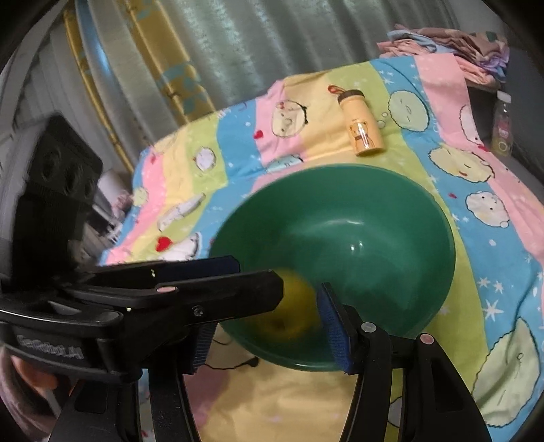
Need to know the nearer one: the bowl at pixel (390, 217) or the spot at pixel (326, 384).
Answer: spot at pixel (326, 384)
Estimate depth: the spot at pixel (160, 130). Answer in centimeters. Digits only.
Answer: 97.4
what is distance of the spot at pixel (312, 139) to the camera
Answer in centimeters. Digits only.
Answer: 46.1
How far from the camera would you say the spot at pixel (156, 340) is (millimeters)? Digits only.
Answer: 51
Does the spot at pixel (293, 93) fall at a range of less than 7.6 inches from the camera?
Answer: no
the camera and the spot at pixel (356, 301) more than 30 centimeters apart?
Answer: no
